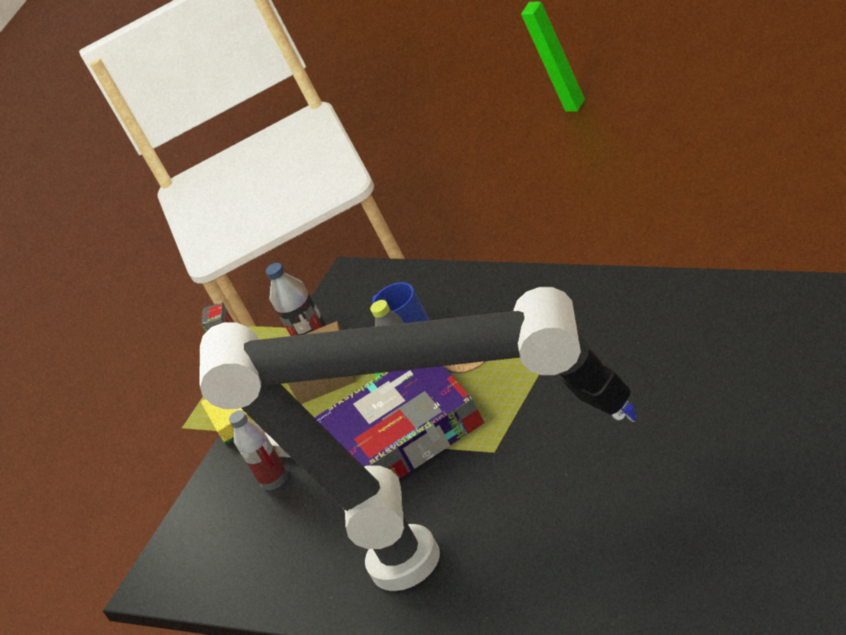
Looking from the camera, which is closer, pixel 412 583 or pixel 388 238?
pixel 412 583

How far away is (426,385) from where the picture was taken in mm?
4488

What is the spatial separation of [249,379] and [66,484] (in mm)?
2203

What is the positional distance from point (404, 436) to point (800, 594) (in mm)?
816

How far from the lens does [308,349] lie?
12.941ft

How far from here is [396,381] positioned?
4528 mm

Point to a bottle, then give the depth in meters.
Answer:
(292, 303), 4.697 meters

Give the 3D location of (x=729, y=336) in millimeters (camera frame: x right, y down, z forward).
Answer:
(506, 31, 4370)

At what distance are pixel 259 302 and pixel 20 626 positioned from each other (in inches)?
40.06

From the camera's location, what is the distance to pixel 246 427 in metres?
4.471

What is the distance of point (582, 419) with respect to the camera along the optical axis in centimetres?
436.0

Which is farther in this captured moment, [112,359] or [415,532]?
[112,359]

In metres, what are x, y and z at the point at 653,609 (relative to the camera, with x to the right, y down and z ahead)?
(0.346, 0.438, 3.975)

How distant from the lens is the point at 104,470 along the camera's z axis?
237.96 inches

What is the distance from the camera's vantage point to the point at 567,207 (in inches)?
239.96

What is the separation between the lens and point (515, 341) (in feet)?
12.795

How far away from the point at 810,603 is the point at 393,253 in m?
2.062

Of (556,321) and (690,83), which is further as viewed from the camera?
(690,83)
